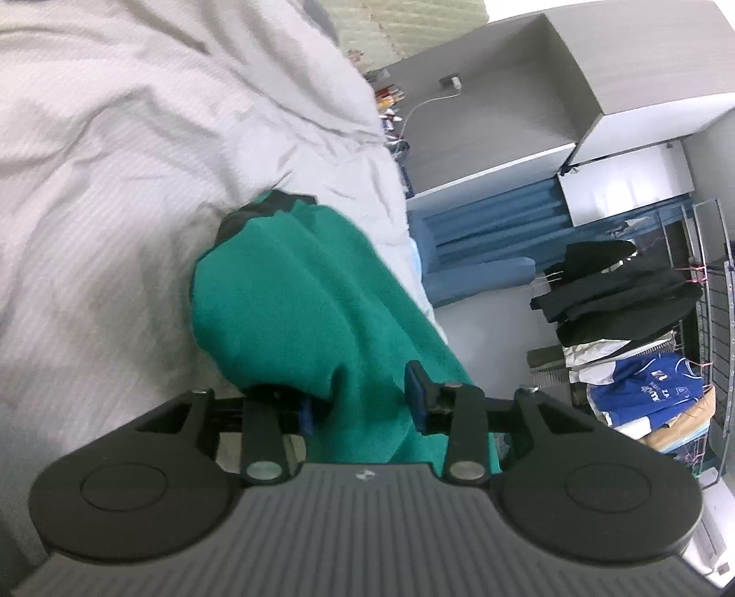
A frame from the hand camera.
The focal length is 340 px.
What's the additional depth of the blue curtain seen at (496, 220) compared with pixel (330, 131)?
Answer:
1.58 m
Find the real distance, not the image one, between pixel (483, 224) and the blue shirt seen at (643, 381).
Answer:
1.48 m
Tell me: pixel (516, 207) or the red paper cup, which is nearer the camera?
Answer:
I'd need a view that shows the red paper cup, and this one doesn't.
